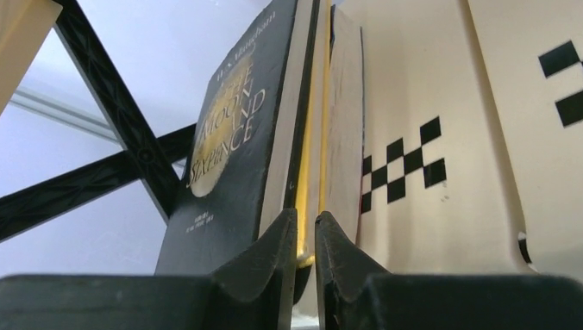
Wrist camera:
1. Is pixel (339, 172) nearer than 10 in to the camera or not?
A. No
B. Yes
B
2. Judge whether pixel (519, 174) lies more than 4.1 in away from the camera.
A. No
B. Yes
B
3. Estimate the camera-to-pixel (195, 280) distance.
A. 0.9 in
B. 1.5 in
B
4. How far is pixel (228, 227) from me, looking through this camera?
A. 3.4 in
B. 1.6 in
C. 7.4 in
C
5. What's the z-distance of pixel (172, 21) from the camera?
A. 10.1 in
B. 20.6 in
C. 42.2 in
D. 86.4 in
B
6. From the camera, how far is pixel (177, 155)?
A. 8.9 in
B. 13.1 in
B
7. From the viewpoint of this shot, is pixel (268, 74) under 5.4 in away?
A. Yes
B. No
B
